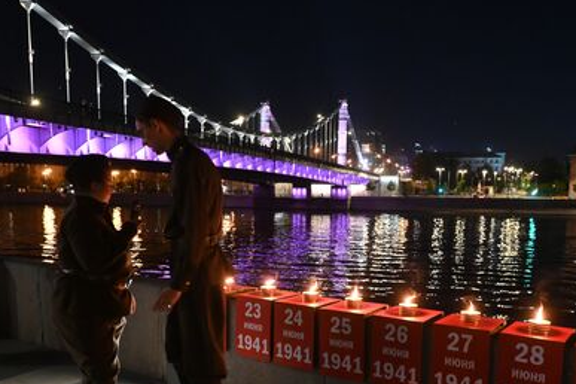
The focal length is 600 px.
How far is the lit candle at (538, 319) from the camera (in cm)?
441.0
